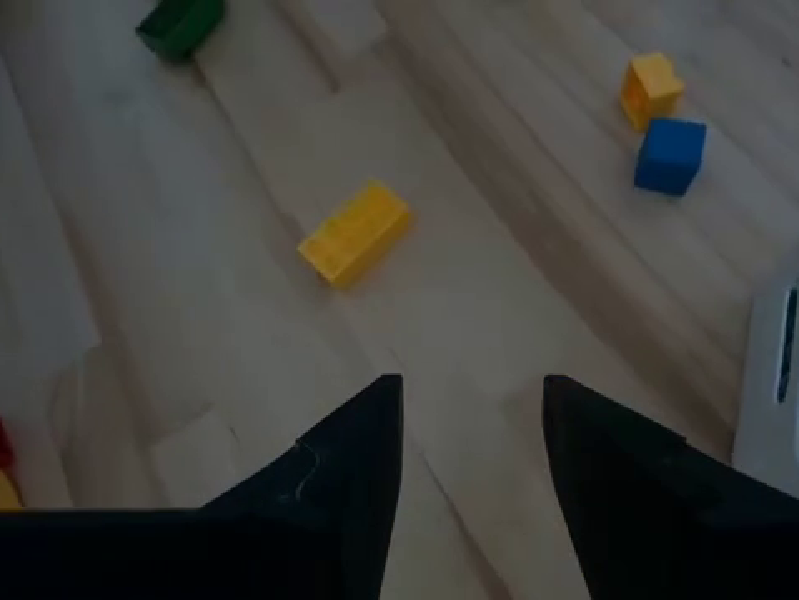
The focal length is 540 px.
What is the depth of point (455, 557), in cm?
26.6
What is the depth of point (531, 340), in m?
0.299
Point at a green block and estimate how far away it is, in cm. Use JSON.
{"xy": [175, 39], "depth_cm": 39.7}
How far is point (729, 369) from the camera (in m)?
0.279
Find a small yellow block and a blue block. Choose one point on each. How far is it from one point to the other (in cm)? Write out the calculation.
Small yellow block: pixel (357, 235), depth ~ 31.5 cm
Blue block: pixel (671, 152), depth ~ 29.5 cm
Difference in the image plane ~ 18.0 cm
Depth difference = 31.5 - 29.5 = 2.0 cm
Total distance = sqrt(difference in the image plane**2 + depth difference**2) = sqrt(18.0**2 + 2.0**2) = 18.1 cm
